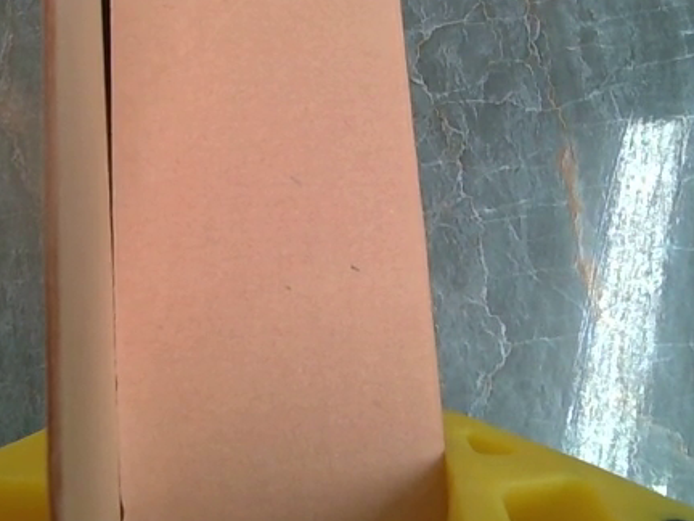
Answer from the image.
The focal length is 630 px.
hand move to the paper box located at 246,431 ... Left by 4 millimeters; up by 17 millimeters; back by 14 millimeters.
